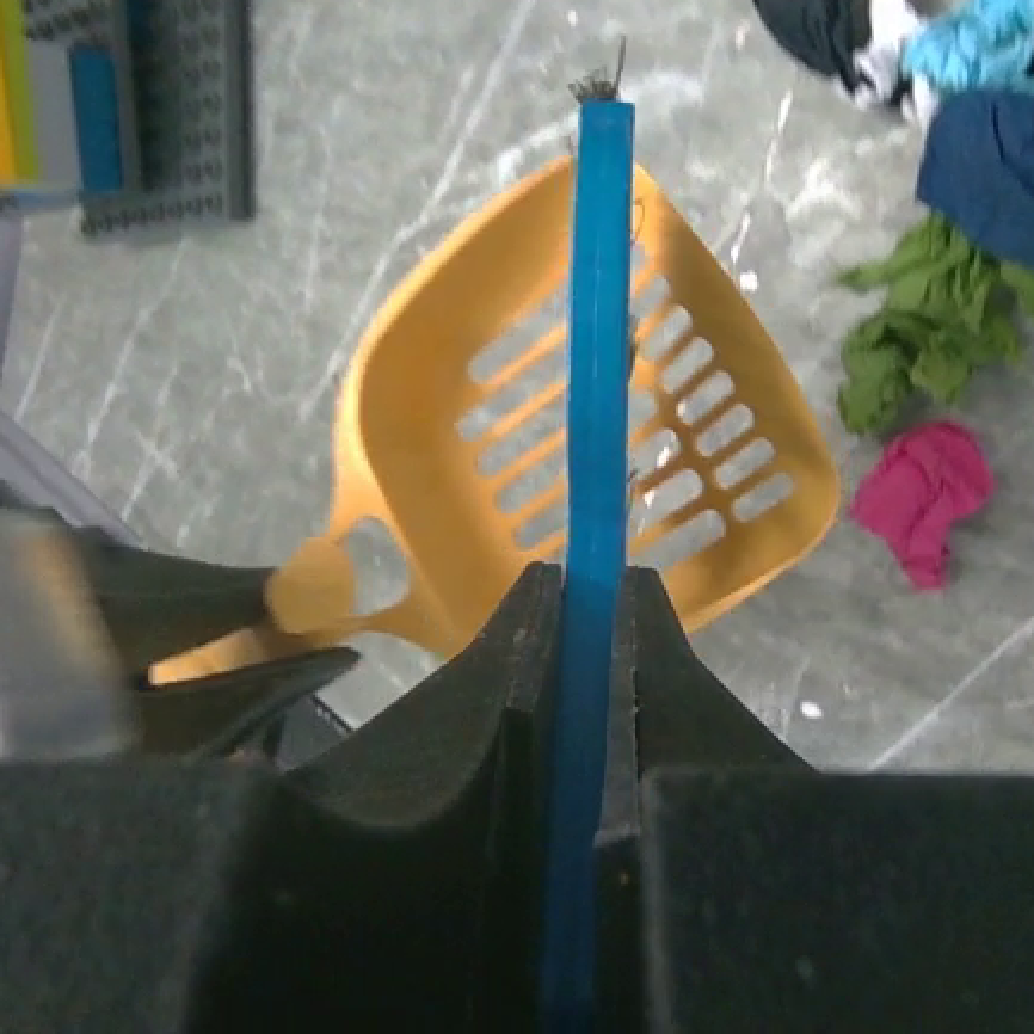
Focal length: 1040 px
To grasp the stray pink wad, the gripper must open about three centimetres.
The estimated depth of the stray pink wad from the camera is thirty centimetres.
Going straight from the thin blue brush near (600,318) to the stray pink wad near (922,497) covers eighteen centimetres.
